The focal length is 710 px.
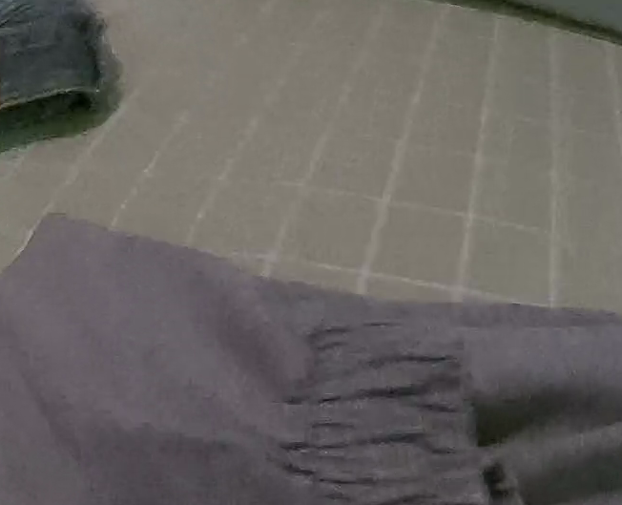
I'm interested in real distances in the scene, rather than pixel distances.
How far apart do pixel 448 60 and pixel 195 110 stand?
153mm

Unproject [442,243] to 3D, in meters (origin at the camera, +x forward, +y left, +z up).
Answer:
(0.301, -0.055, 0.004)

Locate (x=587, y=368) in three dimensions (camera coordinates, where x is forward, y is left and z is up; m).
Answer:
(0.217, -0.090, -0.036)

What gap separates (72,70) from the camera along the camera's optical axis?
0.36m

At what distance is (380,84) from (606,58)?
16.2 centimetres

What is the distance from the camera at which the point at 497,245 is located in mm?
301

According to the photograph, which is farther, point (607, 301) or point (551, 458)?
point (607, 301)

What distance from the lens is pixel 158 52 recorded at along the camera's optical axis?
434mm

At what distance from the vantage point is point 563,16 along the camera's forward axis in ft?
1.54

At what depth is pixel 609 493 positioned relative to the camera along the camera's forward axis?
0.662ft

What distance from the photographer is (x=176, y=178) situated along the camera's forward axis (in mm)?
337

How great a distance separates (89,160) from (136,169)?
0.097 feet

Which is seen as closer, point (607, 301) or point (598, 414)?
point (598, 414)

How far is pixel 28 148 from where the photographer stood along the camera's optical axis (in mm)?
366

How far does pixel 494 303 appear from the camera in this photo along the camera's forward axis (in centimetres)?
27.7

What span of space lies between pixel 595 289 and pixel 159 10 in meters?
0.36

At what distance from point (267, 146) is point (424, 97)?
0.10 metres

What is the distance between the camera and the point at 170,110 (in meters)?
0.38

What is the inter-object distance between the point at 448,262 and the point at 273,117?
0.13 m

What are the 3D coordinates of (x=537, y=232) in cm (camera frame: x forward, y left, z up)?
(30.8, -9.9, 1.1)
